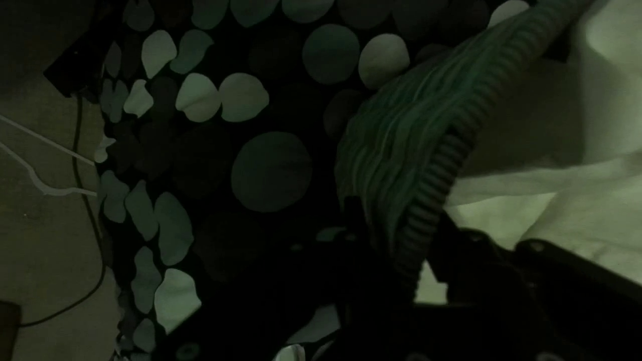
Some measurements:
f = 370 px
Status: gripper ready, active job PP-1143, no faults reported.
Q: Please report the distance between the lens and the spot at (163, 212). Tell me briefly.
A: 422 mm.
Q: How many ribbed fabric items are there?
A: Just one
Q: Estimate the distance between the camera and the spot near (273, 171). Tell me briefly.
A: Roughly 367 mm.
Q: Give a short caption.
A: Dim view of ribbed and spotted fabrics
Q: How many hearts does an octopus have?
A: An octopus has three hearts.
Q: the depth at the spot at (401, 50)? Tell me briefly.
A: Maybe 350 mm.
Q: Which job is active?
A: PP-1143
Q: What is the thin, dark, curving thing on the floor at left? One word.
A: Cable
